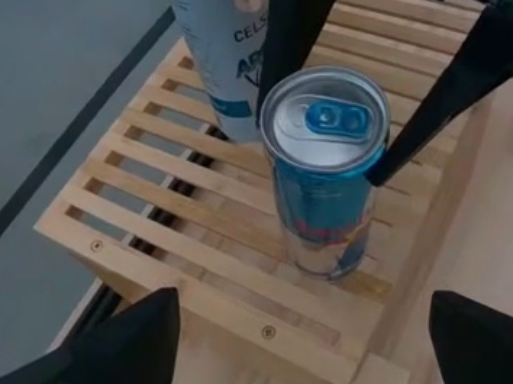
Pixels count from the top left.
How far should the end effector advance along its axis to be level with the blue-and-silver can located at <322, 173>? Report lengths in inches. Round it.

That'd be 3 inches.

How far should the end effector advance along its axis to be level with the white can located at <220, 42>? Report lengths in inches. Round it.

That'd be 8 inches.

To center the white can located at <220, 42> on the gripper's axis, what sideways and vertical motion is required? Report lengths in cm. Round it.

The sideways and vertical offset from the gripper's axis to the white can located at <220, 42> is 4 centimeters to the left and 7 centimeters up.

